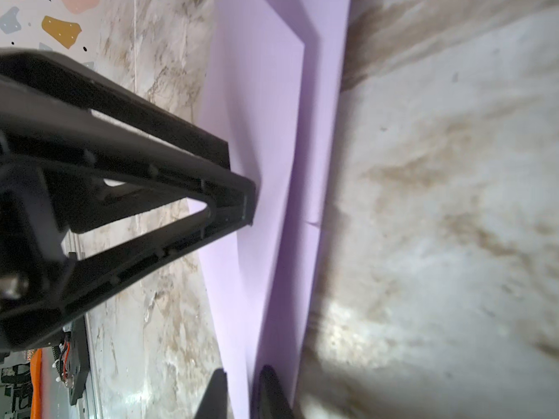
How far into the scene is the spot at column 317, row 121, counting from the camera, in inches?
3.6 in

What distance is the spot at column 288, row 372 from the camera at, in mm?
88 mm

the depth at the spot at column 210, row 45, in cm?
15.0 cm

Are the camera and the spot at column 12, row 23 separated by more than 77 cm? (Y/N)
N

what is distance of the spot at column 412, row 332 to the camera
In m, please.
0.068 m

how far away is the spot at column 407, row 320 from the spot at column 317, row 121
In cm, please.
5.7 cm

